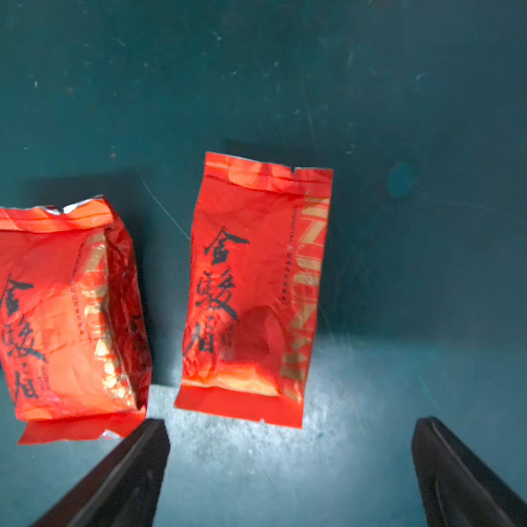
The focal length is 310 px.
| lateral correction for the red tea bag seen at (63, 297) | Left. |
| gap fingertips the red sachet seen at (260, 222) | 7 cm. |
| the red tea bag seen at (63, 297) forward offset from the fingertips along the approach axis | 4 cm. |
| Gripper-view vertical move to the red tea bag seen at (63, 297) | Up. |
